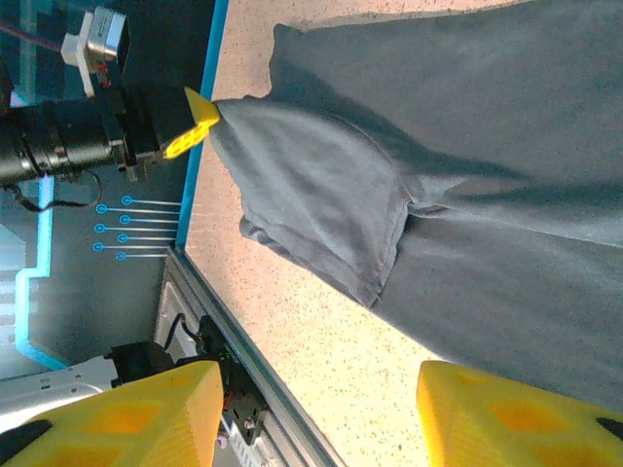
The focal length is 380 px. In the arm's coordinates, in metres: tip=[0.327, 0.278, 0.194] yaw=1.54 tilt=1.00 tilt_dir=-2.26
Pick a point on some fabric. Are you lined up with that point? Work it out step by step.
Fabric: at (472, 125)
Where the gripper would land, going straight down: (575, 314)
Error right in the image: about -0.053 m
Error up in the image: about 0.120 m
Image right, in the arm's axes = (cos(yaw), sin(yaw)) = (cos(1.54), sin(1.54)) = (0.031, 1.000)
Image up, in the arm's axes = (-sin(yaw), cos(yaw)) = (-1.000, 0.031)
Move = error right * image right + error up * image up = -0.053 * (0.031, 1.000) + 0.120 * (-1.000, 0.031) = (-0.122, -0.049) m
Goal = tip + move = (0.327, 0.278) + (-0.122, -0.049) = (0.205, 0.229) m
Distance to move = sqrt((-0.122)^2 + (-0.049)^2) = 0.131 m
Lined up (within 0.02 m)? 0.131 >= 0.02, so no
